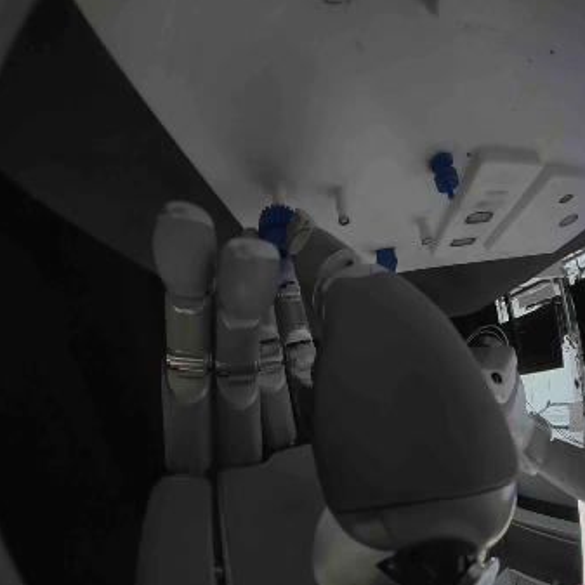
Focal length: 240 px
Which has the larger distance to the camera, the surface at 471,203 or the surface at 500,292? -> The surface at 500,292.
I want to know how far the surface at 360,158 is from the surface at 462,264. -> 9.0 in.
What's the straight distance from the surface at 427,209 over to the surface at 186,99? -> 6.4 in.
